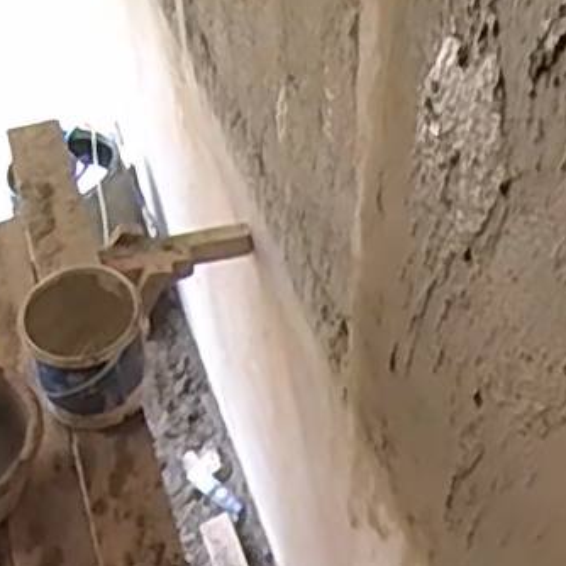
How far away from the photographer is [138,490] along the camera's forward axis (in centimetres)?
146.3

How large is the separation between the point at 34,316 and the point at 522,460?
852mm

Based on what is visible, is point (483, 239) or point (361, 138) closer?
point (483, 239)

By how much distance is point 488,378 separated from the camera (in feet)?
2.941

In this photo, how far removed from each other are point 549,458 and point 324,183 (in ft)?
1.930

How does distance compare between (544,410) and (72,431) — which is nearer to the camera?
(544,410)

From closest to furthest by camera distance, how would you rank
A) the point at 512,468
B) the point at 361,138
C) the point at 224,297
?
1. the point at 512,468
2. the point at 361,138
3. the point at 224,297

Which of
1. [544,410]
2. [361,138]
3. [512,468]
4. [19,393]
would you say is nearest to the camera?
[544,410]

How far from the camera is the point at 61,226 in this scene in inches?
73.13

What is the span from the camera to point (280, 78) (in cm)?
139.6

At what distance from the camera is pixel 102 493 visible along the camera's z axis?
146.4 centimetres

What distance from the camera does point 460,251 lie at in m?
0.865

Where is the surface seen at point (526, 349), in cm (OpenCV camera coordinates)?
(19.3, 5.2, 78.9)

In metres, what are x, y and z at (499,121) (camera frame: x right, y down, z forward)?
(0.159, -0.119, 0.712)

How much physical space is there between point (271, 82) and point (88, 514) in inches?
27.56

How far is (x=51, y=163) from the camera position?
193.1cm

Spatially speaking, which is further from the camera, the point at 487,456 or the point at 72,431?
the point at 72,431

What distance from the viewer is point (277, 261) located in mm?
1721

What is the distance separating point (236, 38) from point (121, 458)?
0.732m

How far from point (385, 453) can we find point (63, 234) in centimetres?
80.6

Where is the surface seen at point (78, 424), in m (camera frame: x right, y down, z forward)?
(-0.331, 0.228, 1.567)

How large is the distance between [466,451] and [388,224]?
0.248 meters

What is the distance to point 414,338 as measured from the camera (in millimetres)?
1079
